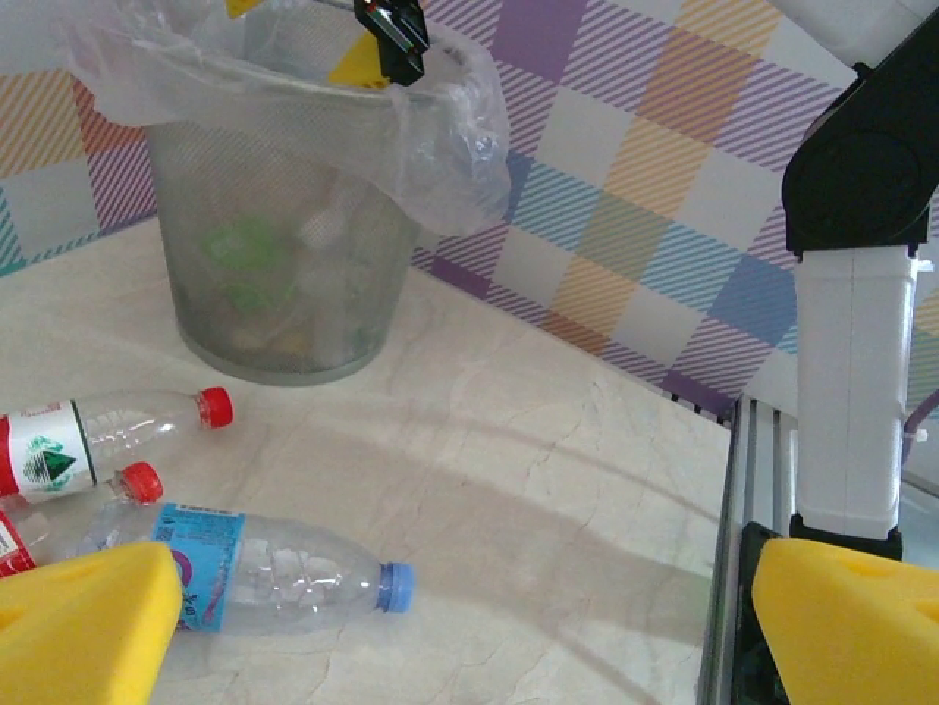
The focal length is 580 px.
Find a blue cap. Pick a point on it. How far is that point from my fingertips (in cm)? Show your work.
Where the fingertips would meet: at (466, 572), depth: about 9.3 cm
Blue cap: at (396, 588), depth: about 37.4 cm
Forward = object depth - fingertip depth = 37.4 - 9.3 = 28.1 cm
Right of the fingertips: about -4.3 cm
Down from the fingertips: about 11.7 cm
Distance = sqrt(forward^2 + right^2 + down^2) = sqrt(28.1^2 + (-4.3)^2 + 11.7^2) = 30.7 cm
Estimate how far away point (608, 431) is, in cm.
60.2
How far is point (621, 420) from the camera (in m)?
0.62
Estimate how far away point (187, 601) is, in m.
0.32
